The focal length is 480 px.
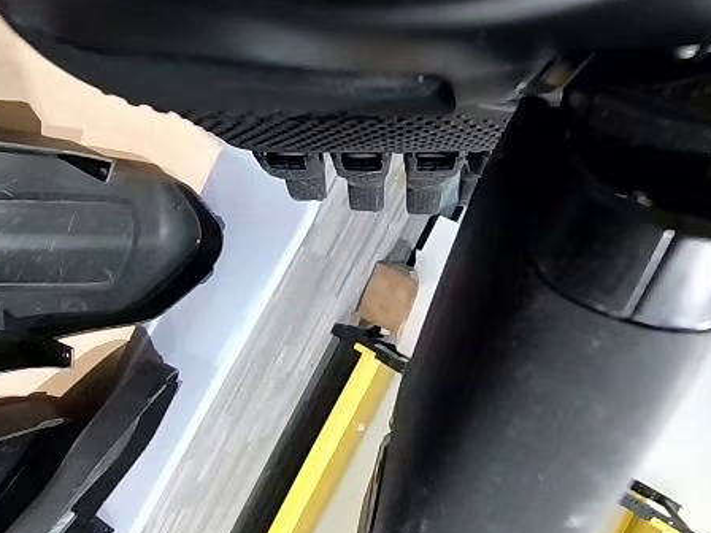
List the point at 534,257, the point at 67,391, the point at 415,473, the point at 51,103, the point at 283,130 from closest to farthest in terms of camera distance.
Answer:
the point at 534,257, the point at 415,473, the point at 283,130, the point at 51,103, the point at 67,391

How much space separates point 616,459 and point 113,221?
338mm

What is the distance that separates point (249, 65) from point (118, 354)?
407 millimetres

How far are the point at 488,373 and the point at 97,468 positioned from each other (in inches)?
16.32

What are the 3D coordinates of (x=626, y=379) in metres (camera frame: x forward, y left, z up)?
(0.057, -0.034, -0.014)

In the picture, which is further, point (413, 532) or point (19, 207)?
point (19, 207)

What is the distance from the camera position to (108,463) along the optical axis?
422 millimetres

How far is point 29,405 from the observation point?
35.4 centimetres

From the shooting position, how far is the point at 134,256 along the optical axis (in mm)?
365

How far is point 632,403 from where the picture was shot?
0.192 ft

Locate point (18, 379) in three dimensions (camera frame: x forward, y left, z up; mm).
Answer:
(341, 216, -73)

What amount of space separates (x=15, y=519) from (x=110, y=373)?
107 millimetres

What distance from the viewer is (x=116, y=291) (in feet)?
1.206

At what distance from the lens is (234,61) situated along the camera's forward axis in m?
0.059

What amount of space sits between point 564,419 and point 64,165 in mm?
308

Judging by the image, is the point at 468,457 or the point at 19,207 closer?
the point at 468,457

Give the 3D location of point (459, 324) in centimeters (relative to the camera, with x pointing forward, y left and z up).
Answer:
(6.5, -1.5, -0.8)

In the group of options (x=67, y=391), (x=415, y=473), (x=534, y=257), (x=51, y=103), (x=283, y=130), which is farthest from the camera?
(x=67, y=391)

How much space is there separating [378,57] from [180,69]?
0.025 m

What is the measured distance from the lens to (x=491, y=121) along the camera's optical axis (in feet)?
0.299

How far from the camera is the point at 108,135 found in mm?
313

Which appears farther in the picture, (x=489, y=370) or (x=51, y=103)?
(x=51, y=103)

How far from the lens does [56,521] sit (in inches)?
15.49
